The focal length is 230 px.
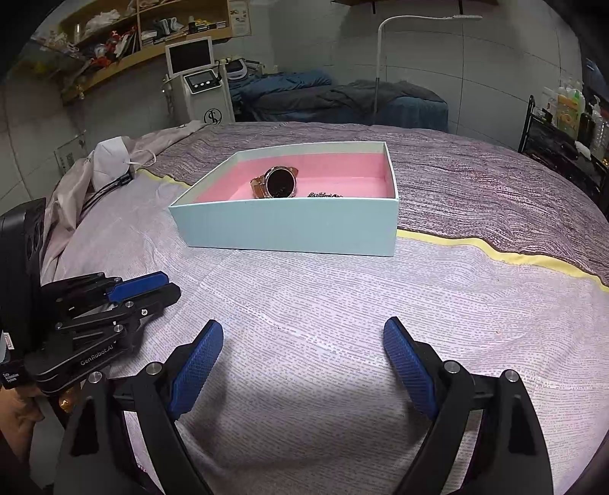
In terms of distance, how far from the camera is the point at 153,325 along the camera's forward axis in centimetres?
15.0

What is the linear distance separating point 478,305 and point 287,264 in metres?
0.143

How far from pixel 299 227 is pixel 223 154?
1.126 feet

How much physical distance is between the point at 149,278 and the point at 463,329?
0.772 feet

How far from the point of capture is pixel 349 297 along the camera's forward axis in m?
0.146

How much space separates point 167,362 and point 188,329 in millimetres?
79

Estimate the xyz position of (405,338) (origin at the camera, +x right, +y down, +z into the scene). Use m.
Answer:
(0.044, 0.036, 0.092)

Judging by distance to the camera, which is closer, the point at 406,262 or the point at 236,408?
the point at 236,408

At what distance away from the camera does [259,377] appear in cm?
11.5

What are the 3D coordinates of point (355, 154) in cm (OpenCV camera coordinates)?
(6.2, -12.3, 25.7)

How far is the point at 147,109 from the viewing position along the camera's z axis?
1.310m

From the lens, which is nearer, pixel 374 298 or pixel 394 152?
pixel 374 298

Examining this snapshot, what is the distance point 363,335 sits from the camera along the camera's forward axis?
0.125 m

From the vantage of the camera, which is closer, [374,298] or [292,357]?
[292,357]

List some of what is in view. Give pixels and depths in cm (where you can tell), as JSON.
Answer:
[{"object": "watch", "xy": [280, 183], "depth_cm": 24.8}, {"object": "box", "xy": [289, 229], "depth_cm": 17.3}, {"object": "white mask", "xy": [110, 160]}, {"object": "screen", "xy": [199, 77], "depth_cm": 111.2}]

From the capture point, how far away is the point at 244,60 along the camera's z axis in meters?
1.820

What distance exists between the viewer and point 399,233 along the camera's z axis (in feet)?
0.615

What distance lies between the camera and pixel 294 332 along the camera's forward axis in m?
0.134
